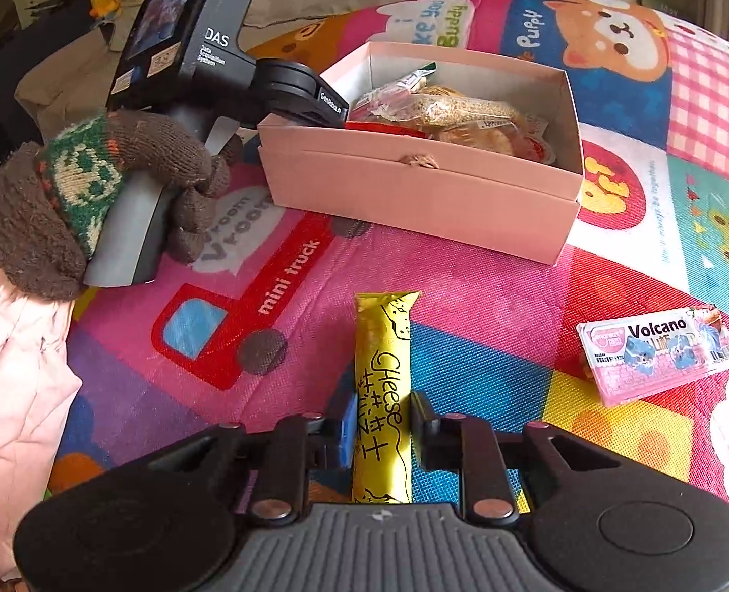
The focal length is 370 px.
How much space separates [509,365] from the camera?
0.591ft

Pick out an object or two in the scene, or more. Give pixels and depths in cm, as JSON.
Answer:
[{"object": "yellow cheese stick packet", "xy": [382, 387], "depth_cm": 12.9}, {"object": "bright cartoon play mat", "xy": [479, 281], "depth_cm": 21.3}, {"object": "brown knitted glove", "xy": [100, 190], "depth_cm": 14.4}, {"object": "pink cardboard box", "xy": [417, 190], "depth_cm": 21.1}, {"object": "small pink Volcano packet", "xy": [660, 357], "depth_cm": 14.8}]

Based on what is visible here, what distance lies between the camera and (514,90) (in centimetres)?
30.0

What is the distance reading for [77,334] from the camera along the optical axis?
0.213 meters

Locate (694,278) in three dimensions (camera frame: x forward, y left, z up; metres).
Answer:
(0.201, -0.245, 0.016)

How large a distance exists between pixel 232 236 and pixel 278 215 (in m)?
0.037

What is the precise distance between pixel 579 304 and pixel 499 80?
0.233m

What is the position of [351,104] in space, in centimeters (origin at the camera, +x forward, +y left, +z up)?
(32.6, 1.4, 18.2)

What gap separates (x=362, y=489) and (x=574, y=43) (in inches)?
17.75

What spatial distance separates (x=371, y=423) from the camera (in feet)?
0.402

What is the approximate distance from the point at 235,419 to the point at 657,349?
0.724ft

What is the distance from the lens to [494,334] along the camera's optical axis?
19.2cm

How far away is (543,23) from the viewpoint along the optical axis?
0.307m

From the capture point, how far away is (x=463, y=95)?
302 millimetres

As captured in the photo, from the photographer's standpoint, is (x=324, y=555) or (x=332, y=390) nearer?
(x=324, y=555)

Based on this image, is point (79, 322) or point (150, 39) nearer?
point (150, 39)

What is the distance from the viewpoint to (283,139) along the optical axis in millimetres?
216

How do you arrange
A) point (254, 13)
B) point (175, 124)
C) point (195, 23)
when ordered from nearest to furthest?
point (195, 23)
point (175, 124)
point (254, 13)
